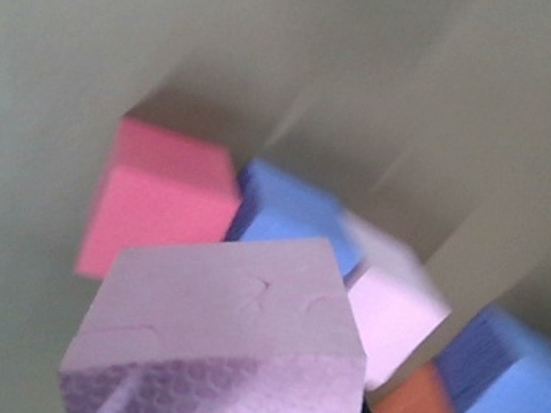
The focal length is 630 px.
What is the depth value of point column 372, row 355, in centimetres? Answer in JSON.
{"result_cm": 34.8}

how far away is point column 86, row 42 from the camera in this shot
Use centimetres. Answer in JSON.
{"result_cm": 30.3}

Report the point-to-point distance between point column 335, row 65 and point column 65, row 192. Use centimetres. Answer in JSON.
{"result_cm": 16.2}

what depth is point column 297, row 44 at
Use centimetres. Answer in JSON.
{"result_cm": 32.1}

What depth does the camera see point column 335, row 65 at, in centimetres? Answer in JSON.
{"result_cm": 33.0}

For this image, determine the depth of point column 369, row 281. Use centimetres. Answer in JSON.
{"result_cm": 32.2}

